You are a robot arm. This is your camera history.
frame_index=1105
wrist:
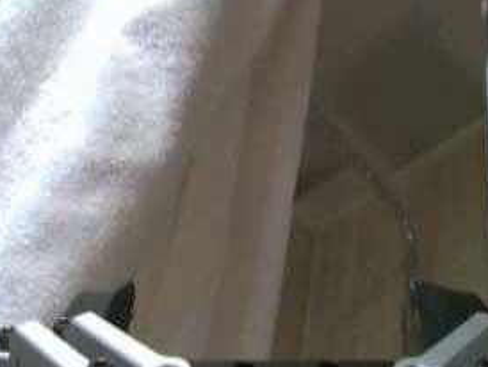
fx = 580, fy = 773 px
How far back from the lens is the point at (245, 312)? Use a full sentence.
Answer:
From where the picture was taken, the point at (245, 312) is about 41.2 cm away.
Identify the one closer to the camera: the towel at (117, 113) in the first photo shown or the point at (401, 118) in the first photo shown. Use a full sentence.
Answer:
From the camera's viewpoint, the closer of the towel at (117, 113) in the first photo shown and the point at (401, 118) in the first photo shown is the towel at (117, 113) in the first photo shown.
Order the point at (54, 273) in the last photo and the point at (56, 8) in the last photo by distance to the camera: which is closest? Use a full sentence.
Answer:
From the camera's viewpoint, the closer of the point at (54, 273) in the last photo and the point at (56, 8) in the last photo is the point at (54, 273) in the last photo.
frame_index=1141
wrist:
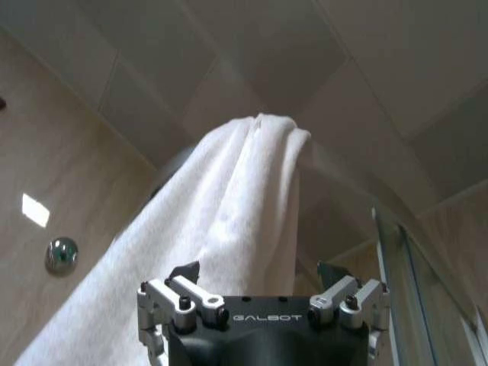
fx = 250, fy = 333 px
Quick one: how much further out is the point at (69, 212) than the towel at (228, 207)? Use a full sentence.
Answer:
The range offset of the point at (69, 212) beyond the towel at (228, 207) is 58.1 cm.
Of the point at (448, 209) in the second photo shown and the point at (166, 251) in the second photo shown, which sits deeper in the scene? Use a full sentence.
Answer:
Of the point at (448, 209) in the second photo shown and the point at (166, 251) in the second photo shown, the one sitting further away is the point at (448, 209) in the second photo shown.
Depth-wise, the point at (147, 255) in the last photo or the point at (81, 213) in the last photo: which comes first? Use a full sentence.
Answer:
Of the point at (81, 213) in the last photo and the point at (147, 255) in the last photo, the one nearer the lens is the point at (147, 255) in the last photo.
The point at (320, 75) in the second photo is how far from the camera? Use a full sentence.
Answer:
The camera is separated from the point at (320, 75) in the second photo by 81.3 cm.
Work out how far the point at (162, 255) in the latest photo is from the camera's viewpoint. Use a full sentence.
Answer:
The estimated depth of the point at (162, 255) in the latest photo from the camera is 32.3 cm.
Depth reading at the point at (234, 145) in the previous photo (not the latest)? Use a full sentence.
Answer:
The camera's distance to the point at (234, 145) in the previous photo (not the latest) comes out to 42.8 cm.
